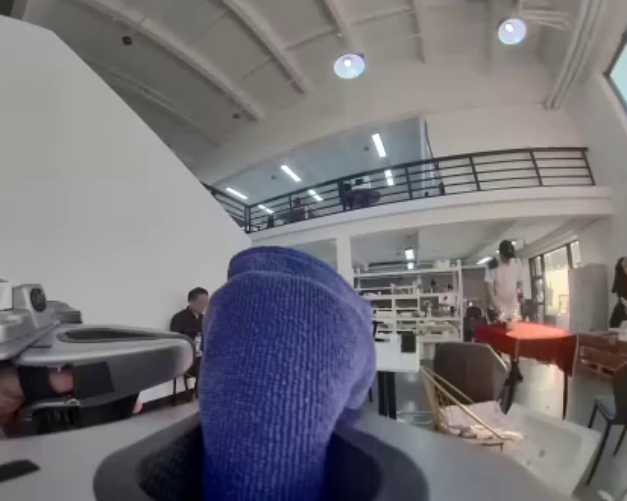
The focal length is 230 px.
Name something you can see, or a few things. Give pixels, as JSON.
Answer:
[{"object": "cloth", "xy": [280, 400]}]

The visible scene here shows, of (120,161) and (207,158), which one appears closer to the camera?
(120,161)

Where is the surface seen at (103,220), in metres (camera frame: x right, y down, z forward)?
(-1.670, -0.316, 1.405)

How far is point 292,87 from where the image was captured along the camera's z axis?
5.527 metres

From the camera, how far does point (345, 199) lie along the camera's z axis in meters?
5.233

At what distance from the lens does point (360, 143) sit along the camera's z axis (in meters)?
6.751

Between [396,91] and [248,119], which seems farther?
[248,119]

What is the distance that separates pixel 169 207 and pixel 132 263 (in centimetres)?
76.1

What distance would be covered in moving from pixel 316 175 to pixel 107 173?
7.266m

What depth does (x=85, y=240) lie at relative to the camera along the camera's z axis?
4.045ft

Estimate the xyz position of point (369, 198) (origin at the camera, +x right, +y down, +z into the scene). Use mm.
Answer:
(1226, -1141, 5105)

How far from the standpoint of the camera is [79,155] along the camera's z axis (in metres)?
1.242

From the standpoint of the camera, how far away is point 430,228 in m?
4.495

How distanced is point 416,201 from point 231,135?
220.96 inches

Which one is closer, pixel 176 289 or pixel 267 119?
pixel 176 289

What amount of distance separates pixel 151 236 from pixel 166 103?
204.15 inches

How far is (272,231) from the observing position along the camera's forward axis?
17.339 feet

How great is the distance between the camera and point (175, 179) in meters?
2.238
